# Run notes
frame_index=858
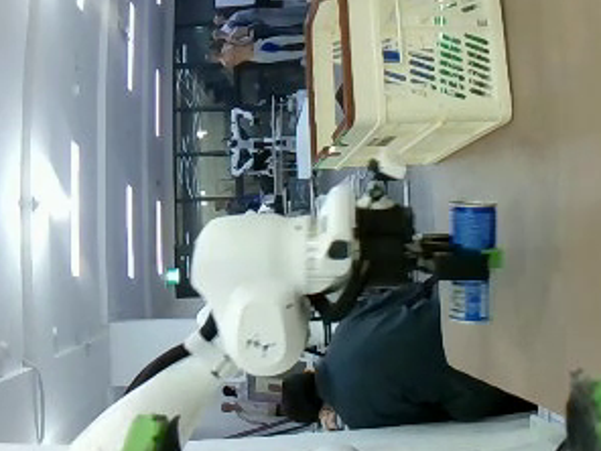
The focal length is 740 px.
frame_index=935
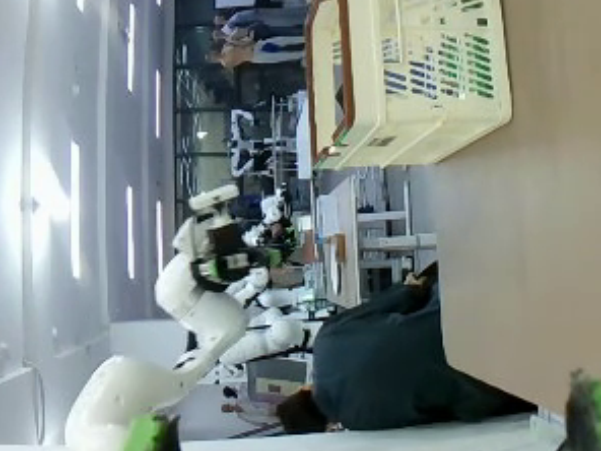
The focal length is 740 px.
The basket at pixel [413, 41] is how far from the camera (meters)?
~0.8m
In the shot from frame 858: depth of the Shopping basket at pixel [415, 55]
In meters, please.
~0.8m
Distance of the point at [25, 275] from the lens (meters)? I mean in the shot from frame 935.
~3.8m
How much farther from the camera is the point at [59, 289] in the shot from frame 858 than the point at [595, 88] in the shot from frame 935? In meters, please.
3.6m
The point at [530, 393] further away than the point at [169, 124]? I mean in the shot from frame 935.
no
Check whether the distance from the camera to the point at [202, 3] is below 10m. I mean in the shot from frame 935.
yes
